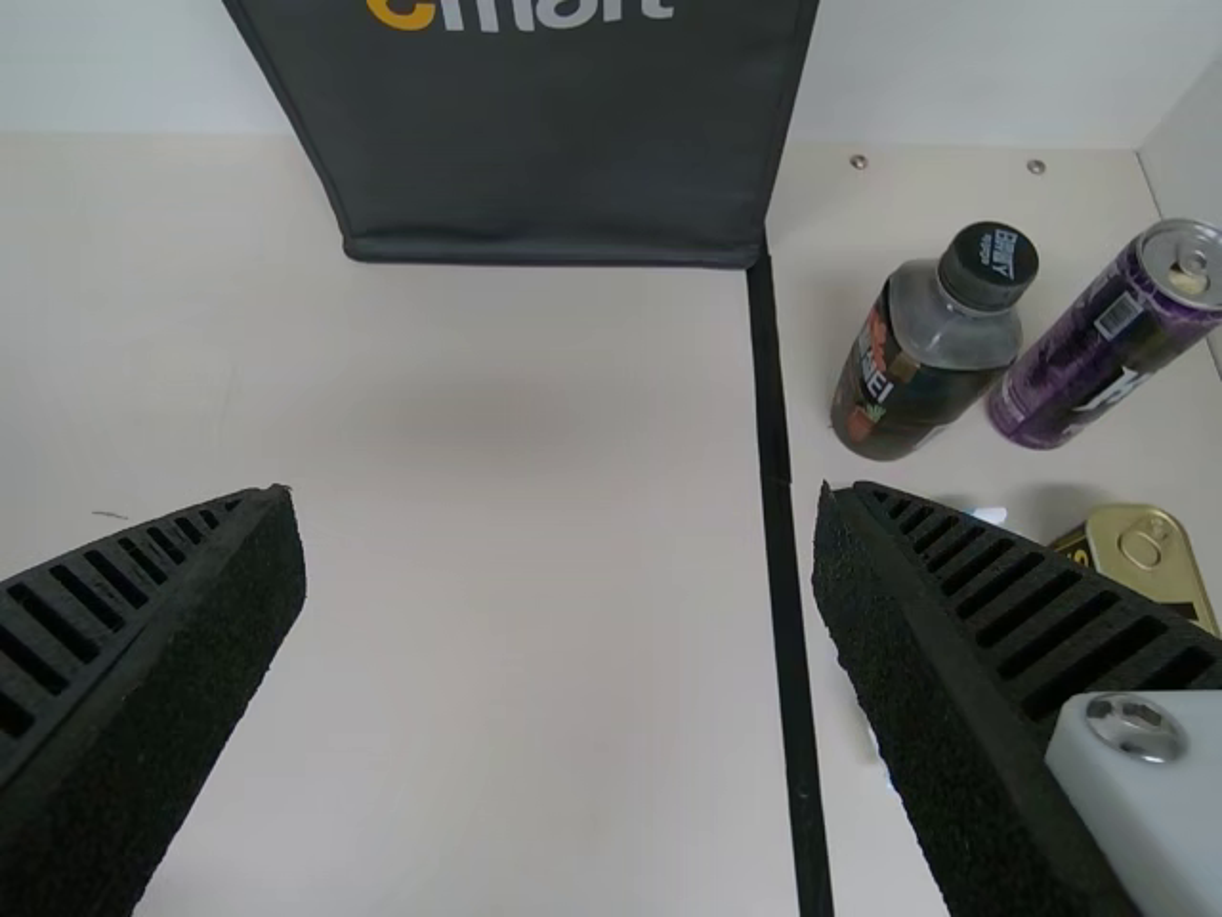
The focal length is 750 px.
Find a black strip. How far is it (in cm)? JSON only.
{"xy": [812, 868], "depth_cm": 38.6}
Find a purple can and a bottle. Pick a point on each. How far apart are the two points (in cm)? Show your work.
Purple can: at (1156, 300), depth ~ 36.4 cm
Bottle: at (940, 335), depth ~ 37.1 cm
Difference in the image plane ~ 10.5 cm
Depth difference = 37.1 - 36.4 = 0.7 cm
Total distance = sqrt(difference in the image plane**2 + depth difference**2) = sqrt(10.5**2 + 0.7**2) = 10.5 cm
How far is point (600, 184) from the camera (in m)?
0.480
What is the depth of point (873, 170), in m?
0.592
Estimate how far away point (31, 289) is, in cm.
52.6
